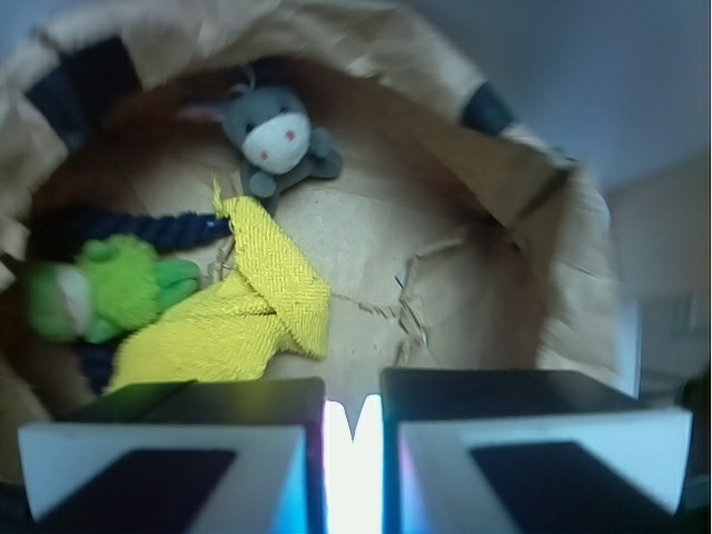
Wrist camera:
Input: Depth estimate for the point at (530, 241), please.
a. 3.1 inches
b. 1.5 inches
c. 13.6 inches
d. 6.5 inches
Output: d
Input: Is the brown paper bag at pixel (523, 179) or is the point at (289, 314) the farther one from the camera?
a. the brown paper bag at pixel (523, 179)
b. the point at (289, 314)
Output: b
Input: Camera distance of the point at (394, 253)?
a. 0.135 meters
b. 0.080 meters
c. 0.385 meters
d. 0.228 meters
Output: d
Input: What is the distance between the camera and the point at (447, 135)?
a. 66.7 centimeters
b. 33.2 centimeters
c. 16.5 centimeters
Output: c
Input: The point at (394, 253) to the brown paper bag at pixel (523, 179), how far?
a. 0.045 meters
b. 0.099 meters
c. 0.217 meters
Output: b
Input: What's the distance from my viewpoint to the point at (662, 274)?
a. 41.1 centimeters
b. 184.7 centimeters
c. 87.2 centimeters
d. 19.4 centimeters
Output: d
